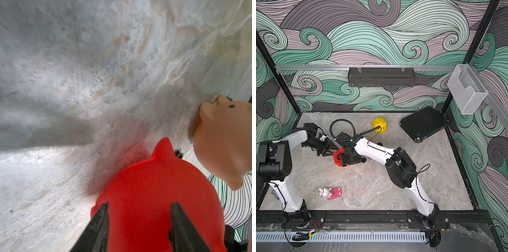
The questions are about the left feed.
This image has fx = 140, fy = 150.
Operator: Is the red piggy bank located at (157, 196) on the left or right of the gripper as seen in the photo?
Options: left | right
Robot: right
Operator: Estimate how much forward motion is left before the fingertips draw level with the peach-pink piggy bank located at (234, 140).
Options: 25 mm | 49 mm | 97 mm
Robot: 97 mm
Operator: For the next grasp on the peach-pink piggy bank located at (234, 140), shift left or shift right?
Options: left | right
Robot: right
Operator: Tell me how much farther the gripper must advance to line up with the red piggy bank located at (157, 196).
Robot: 13 mm.
